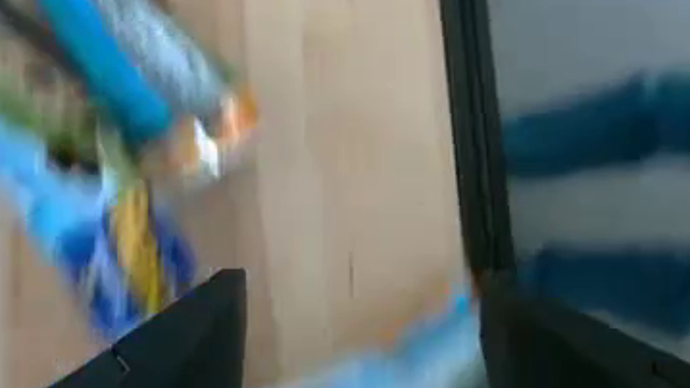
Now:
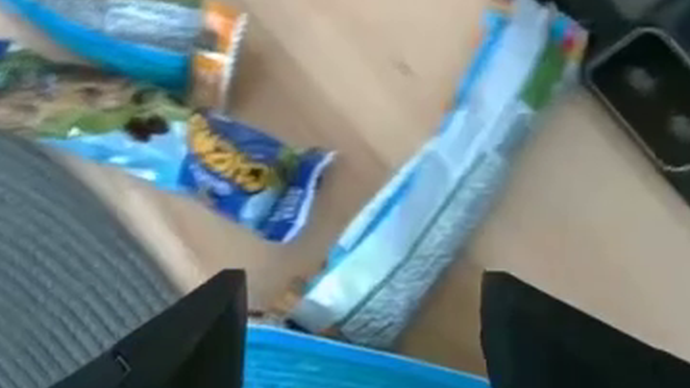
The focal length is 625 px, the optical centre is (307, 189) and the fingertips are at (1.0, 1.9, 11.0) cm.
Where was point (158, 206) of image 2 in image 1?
[6, 248]
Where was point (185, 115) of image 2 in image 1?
[128, 174]
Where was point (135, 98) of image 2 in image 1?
[86, 120]
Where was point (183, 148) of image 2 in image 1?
[99, 209]
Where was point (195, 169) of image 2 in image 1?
[98, 248]
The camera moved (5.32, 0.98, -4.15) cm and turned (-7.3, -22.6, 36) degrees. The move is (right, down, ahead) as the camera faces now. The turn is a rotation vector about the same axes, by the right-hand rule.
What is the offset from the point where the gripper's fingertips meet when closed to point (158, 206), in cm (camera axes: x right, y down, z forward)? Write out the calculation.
Match in image 1: (6, 248)
Lens distortion: small
Without the rotation = (6, 248) rotated by (7.3, 22.6, -36) degrees = (319, 248)
Shift in x = 319 - 158 = 161 px
Pixels from centre = 319 - 307 = 12 px
Depth = (focal length × move right - pixels from centre × move ahead) / shift = (625 × 5.32 - 12 × (-4.15)) / 161 = (3325 - (-49.8)) / 161 = 3374.8 / 161 = 21.0 cm
Right of the camera = (x - centre x) × depth / focal length = (158 - 307) × 21.0 / 625 = -5.0 cm
Down from the camera = (y - centre y) × depth / focal length = (206 - 189) × 21.0 / 625 = 0.6 cm
From the fingertips = (right, down, depth) - fingertips = (-5.0, 0.6, 21.0) - (1.0, 1.9, 11.0) = (-6.0, -1.3, 10.0) cm
Would closing now pinch that exact spot? no
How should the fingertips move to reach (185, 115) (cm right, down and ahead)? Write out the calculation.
Match in image 1: (128, 174)
Lens distortion: small
Without the rotation = (128, 174) rotated by (7.3, 22.6, -36) degrees = (364, 130)
Shift in x = 364 - 185 = 179 px
Pixels from centre = 364 - 307 = 57 px
Depth = (focal length × move right - pixels from centre × move ahead) / shift = (625 × 5.32 - 57 × (-4.15)) / 179 = (3325 - (-236.55)) / 179 = 3561.55 / 179 = 19.9 cm
Right of the camera = (x - centre x) × depth / focal length = (185 - 307) × 19.9 / 625 = -3.9 cm
Down from the camera = (y - centre y) × depth / focal length = (115 - 189) × 19.9 / 625 = -2.4 cm
From the fingertips = (right, down, depth) - fingertips = (-3.9, -2.4, 19.9) - (1.0, 1.9, 11.0) = (-4.9, -4.3, 8.9) cm
Would closing now pinch that exact spot? no
